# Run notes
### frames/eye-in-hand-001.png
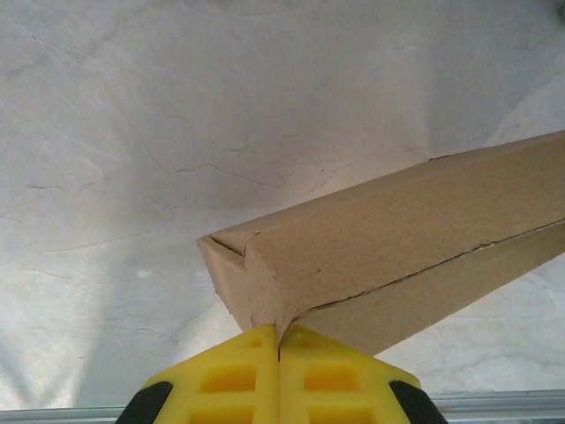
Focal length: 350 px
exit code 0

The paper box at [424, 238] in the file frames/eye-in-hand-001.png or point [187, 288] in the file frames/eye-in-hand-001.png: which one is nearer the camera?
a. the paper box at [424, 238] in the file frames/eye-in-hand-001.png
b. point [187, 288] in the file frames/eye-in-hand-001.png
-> a.
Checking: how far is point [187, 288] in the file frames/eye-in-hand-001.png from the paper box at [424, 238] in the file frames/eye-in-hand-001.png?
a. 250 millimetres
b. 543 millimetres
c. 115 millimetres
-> a.
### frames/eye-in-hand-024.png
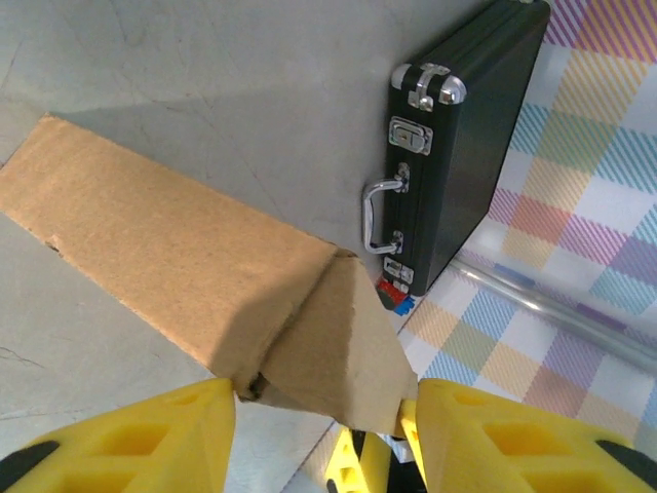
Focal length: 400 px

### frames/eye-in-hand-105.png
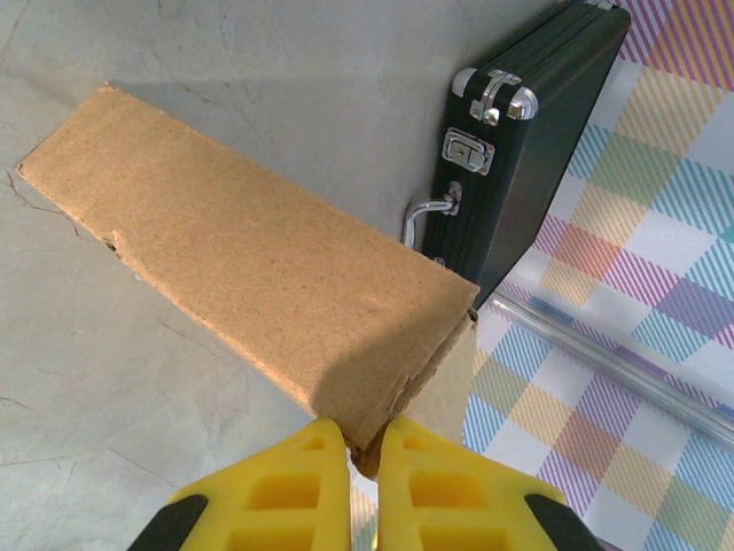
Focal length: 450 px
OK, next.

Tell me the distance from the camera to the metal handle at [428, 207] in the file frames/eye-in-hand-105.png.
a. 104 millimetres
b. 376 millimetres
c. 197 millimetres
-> b.
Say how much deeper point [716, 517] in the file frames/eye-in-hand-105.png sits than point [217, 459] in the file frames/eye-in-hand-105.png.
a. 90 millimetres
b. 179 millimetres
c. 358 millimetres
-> c.
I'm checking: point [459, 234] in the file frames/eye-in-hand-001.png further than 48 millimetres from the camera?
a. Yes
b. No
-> a.
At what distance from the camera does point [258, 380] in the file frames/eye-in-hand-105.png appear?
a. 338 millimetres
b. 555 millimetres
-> a.
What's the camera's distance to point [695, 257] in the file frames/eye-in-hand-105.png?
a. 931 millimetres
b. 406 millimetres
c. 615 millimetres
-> c.
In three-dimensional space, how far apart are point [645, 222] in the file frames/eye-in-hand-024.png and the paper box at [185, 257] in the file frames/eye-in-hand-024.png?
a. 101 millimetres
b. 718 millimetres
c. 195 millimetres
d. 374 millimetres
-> b.
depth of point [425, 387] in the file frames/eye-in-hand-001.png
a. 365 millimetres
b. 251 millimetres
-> a.
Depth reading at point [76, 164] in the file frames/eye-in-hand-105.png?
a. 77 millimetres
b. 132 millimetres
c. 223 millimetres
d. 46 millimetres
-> b.
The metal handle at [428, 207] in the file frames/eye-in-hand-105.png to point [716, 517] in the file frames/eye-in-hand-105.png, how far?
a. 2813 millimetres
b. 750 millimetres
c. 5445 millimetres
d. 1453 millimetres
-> b.
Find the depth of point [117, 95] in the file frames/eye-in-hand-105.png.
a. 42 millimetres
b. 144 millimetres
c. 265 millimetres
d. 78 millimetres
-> b.
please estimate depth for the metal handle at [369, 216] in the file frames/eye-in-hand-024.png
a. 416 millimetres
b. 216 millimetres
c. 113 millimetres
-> a.
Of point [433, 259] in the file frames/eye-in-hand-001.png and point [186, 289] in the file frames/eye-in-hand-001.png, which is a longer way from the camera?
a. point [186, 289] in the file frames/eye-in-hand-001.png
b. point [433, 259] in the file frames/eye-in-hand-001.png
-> a.
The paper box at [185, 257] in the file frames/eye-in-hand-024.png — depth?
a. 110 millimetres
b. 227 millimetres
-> a.
